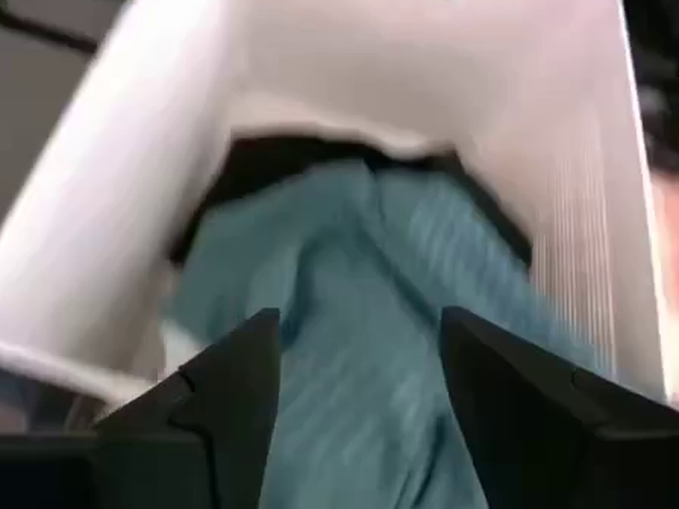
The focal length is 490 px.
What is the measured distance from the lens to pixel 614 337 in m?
0.266

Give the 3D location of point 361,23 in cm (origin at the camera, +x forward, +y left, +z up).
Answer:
(43.9, -1.9, 20.7)

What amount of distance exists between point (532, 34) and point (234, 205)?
291 millimetres

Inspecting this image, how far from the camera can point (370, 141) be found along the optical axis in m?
0.501

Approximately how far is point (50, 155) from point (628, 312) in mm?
290

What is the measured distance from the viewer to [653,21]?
0.414 meters

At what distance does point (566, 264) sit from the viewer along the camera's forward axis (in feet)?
1.077

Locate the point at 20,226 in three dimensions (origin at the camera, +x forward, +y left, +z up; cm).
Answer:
(19.3, 12.8, 1.1)

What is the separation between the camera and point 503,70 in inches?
17.35

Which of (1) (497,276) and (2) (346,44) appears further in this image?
(2) (346,44)

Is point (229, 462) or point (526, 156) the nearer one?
point (229, 462)

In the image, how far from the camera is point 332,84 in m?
0.489

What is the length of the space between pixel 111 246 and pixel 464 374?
248 millimetres

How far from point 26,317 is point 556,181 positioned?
0.350 meters

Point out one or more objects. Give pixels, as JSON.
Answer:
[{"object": "teal-green cloth", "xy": [373, 268]}]

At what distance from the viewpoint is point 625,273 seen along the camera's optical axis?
0.894 feet

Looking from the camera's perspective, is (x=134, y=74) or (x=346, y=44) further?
(x=346, y=44)

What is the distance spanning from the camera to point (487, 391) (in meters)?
0.086
